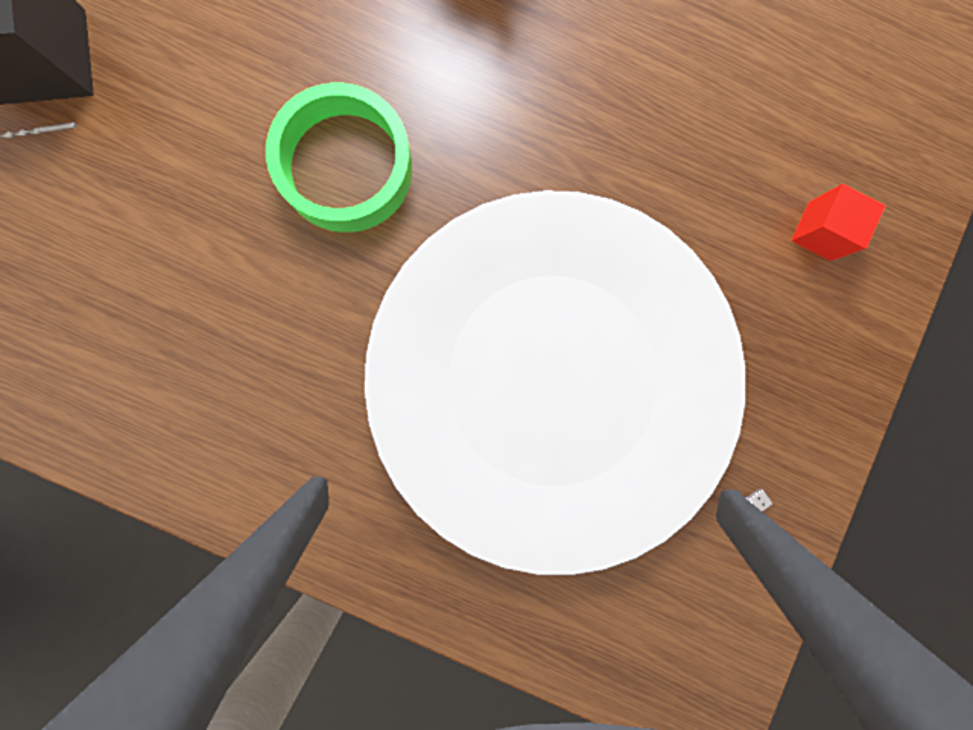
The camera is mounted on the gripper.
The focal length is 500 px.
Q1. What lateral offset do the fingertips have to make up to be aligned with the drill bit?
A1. With respect to the gripper tips, the lateral displacement of the drill bit is 31.6 centimeters left.

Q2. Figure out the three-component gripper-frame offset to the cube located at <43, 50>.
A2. To land the fingertips on the cube located at <43, 50>, translate the gripper 28.2 centimeters left, 16.2 centimeters up and 22.9 centimeters forward.

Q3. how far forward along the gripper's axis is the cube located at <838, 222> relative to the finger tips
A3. Along the gripper's pointing direction, the cube located at <838, 222> lies ahead of the fingertips by 23.1 centimeters.

